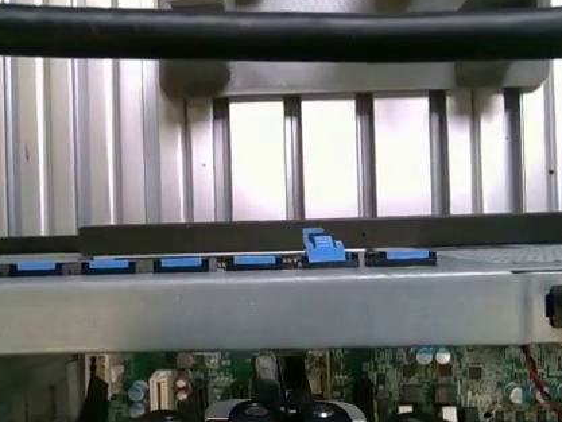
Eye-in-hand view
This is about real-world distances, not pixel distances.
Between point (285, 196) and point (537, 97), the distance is 14.7 cm.
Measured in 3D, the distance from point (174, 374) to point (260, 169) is 11.8 cm.
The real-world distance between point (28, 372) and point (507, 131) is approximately 26.8 cm.
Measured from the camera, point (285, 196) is 29.3 cm away.
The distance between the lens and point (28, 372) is 20.7 cm.
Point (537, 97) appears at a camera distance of 30.1 cm.
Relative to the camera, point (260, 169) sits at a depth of 29.3 cm.
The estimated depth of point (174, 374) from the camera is 26.5 cm.
